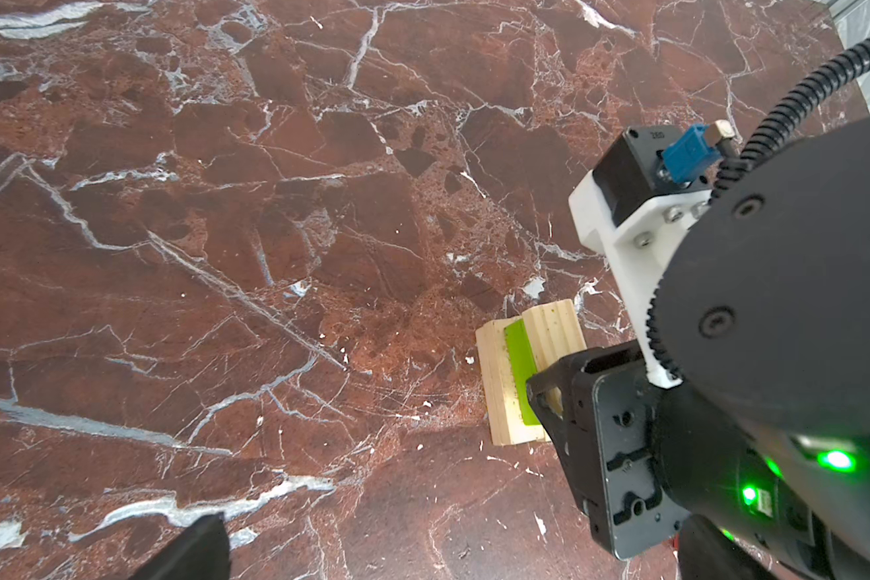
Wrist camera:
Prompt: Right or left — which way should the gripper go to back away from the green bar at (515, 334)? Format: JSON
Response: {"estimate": "left"}

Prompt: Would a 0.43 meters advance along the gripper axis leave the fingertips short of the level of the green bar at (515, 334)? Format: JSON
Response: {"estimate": false}

